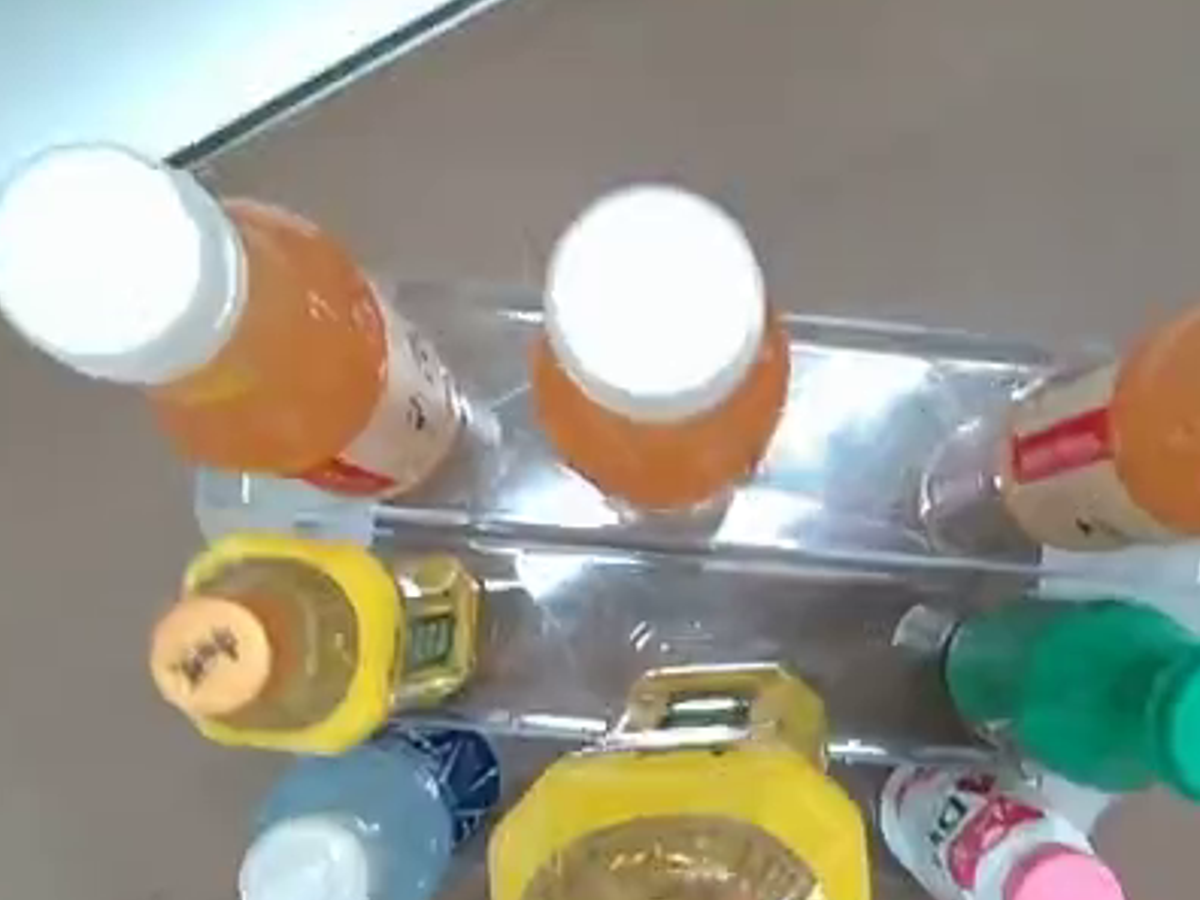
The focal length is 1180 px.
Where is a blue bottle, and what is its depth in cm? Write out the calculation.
Pixel: (359, 831)
Edge pixels: (284, 776), (440, 881)
Apparent span = √((440 − 284)² + (881 − 776)²) = 188 px
Real span ≈ 6.4 cm
Depth = focal length × real span ÷ apparent span = 1180 × 6.4 ÷ 188 = 40.2 cm
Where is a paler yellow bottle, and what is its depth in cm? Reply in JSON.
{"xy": [683, 862], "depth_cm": 16.5}
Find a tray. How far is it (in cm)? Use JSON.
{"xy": [865, 522], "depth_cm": 40.3}
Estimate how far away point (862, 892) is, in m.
0.189
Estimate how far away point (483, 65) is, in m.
0.579
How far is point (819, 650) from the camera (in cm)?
53.0
